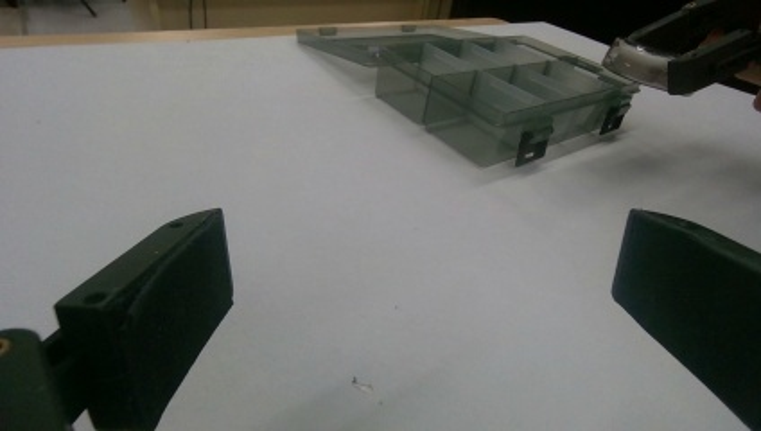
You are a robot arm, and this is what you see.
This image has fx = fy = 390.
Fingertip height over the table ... 6.3cm
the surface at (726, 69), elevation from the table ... 8.5cm
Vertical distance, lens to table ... 13.4cm
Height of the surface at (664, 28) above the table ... 9.2cm
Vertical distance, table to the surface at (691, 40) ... 8.7cm
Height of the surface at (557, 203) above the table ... 0.0cm
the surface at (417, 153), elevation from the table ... 0.0cm
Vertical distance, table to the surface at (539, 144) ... 1.8cm
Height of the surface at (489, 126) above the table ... 3.0cm
